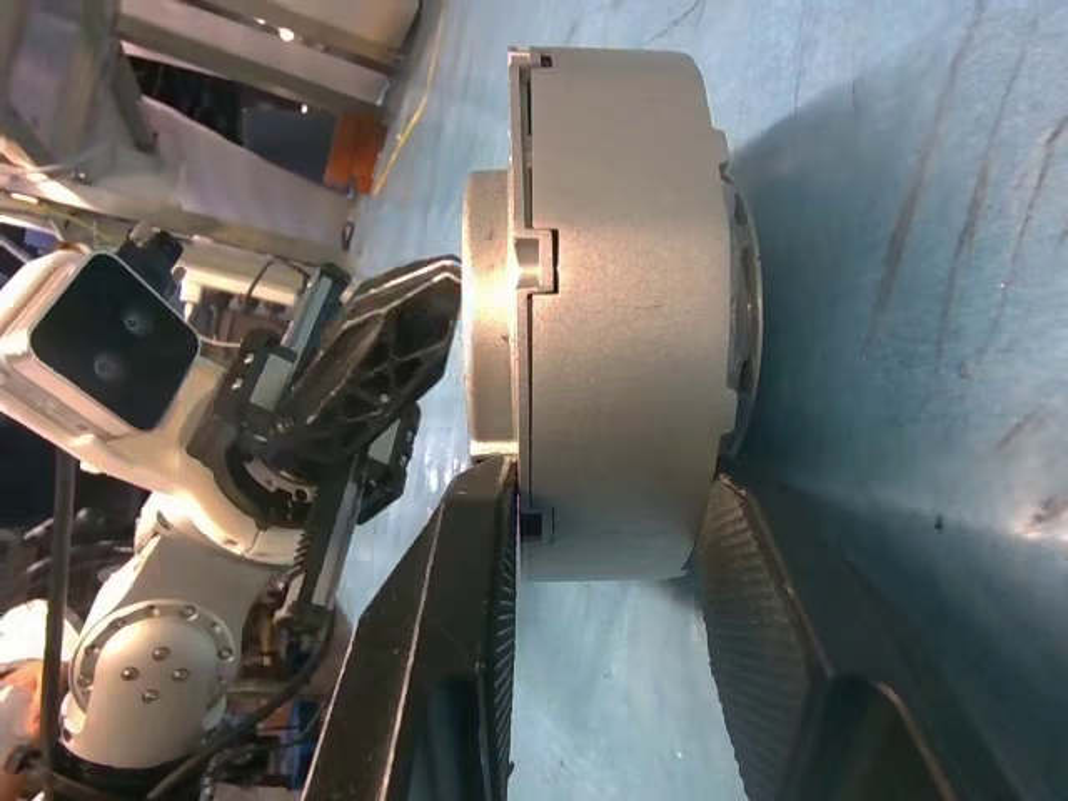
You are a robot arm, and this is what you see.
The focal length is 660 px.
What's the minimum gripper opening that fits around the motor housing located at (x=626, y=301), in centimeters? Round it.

Approximately 4 cm.

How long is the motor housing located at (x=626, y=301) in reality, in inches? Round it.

About 3 in.

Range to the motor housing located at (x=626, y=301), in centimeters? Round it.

The camera is 8 cm from the motor housing located at (x=626, y=301).

